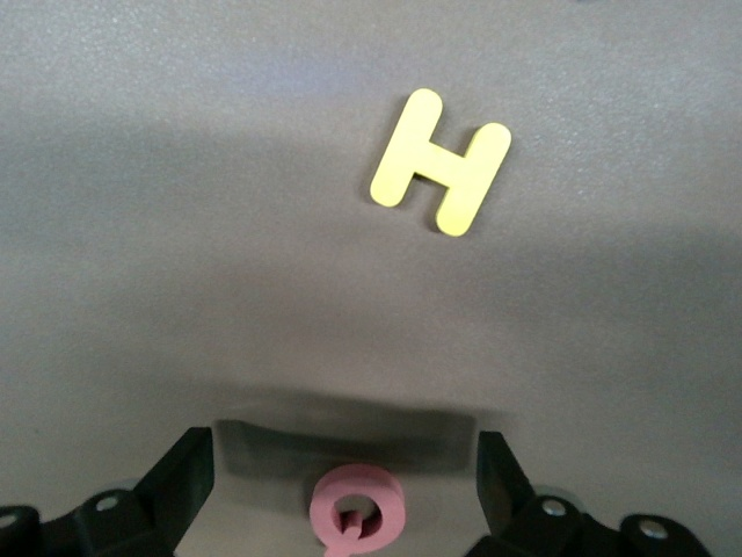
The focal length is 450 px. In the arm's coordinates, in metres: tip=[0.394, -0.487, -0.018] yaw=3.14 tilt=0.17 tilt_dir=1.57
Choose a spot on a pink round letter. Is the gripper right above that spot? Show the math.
Pink round letter: pixel (359, 511)
Going straight down, the gripper lands at: (346, 453)
Gap right in the image ~ 0.004 m
Gap up in the image ~ -0.018 m
Image right, in the arm's axes = (cos(yaw), sin(yaw)) = (cos(3.14), sin(3.14)) = (-1.000, 0.002)
Image up, in the arm's axes = (-sin(yaw), cos(yaw)) = (-0.002, -1.000)
Move = gap right * image right + gap up * image up = 0.004 * (-1.000, 0.002) + (-0.018) * (-0.002, -1.000) = (-0.004, 0.018) m
Target = tip + move = (0.394, -0.487) + (-0.004, 0.018) = (0.390, -0.469) m
Distance to move = sqrt((-0.004)**2 + 0.018**2) = 0.018 m
Lined up (within 0.02 m)? 0.018 < 0.02, so yes
